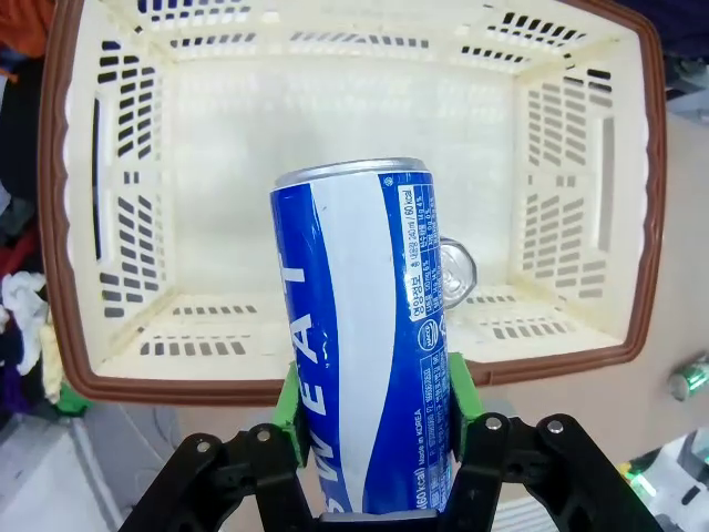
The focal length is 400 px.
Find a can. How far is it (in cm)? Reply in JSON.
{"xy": [356, 224], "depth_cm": 10.1}
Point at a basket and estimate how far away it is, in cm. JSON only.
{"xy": [181, 104], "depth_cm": 34.3}
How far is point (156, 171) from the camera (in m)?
0.318
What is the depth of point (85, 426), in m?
1.321
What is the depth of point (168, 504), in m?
0.076
